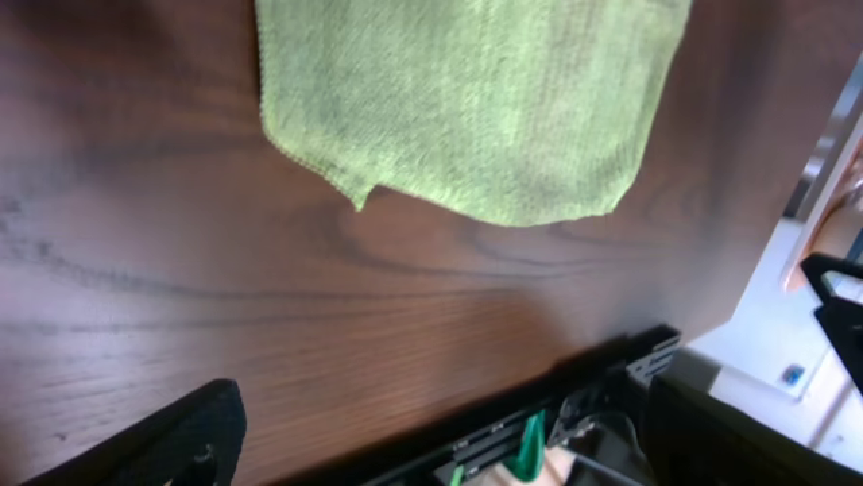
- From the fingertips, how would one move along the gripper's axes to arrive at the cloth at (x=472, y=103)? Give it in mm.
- Right by 21mm, up by 37mm and forward by 172mm
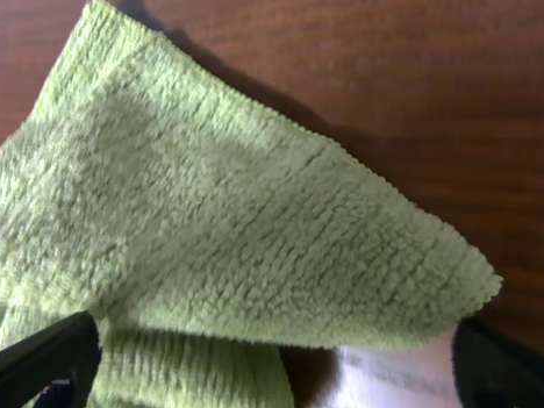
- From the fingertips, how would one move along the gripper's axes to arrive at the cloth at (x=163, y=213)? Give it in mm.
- Left by 36mm, up by 18mm and forward by 39mm
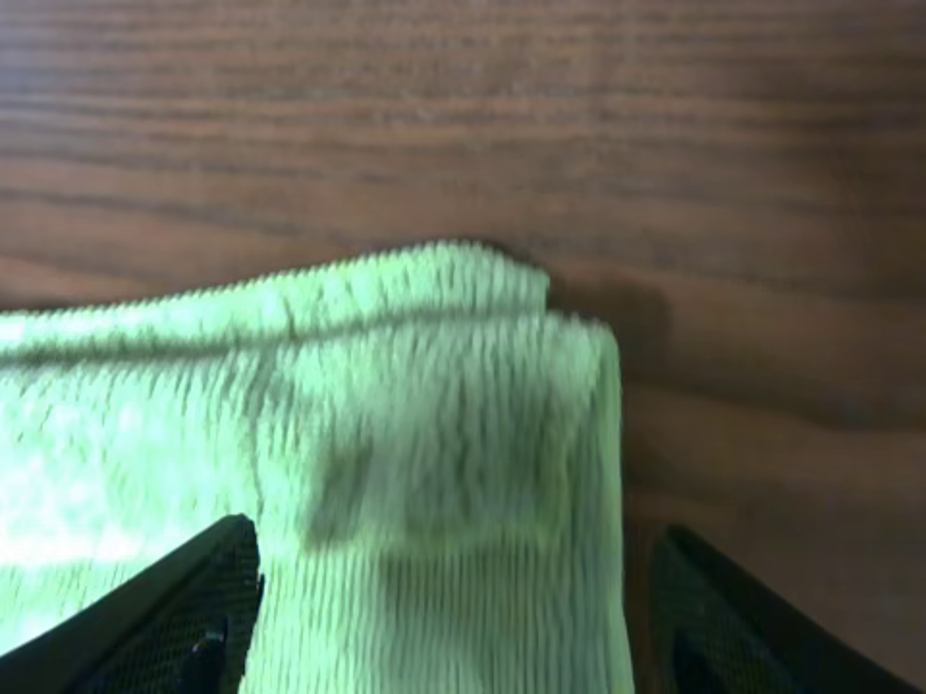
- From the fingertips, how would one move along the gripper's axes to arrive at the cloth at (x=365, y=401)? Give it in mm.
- Left by 16mm, up by 12mm and forward by 31mm
